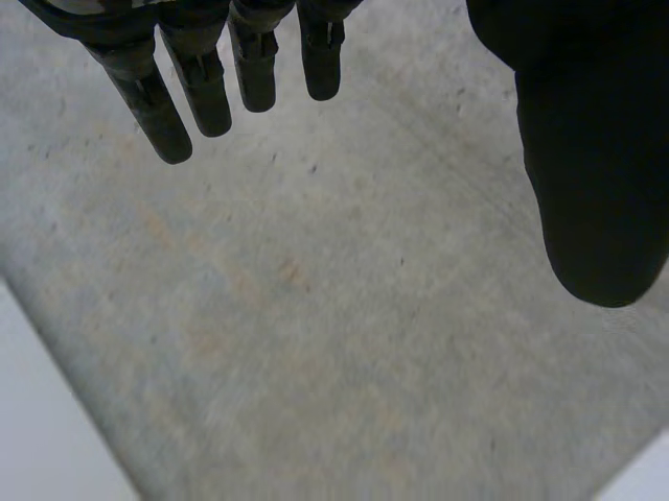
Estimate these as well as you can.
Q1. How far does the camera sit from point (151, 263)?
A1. ~56.3 cm

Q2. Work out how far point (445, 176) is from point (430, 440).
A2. ~31.4 cm

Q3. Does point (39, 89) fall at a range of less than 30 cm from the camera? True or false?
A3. false

